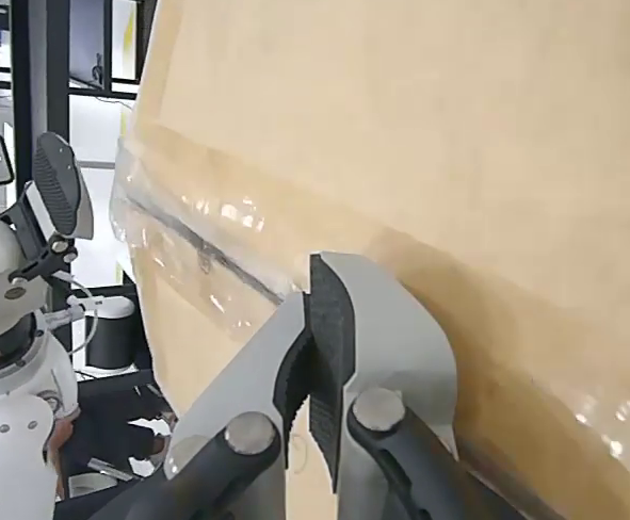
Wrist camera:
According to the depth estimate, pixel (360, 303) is 9.4 cm from the camera.
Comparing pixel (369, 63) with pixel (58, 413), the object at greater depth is pixel (58, 413).
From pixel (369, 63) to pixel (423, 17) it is 1.7 cm.
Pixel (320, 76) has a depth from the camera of 14.1 cm.
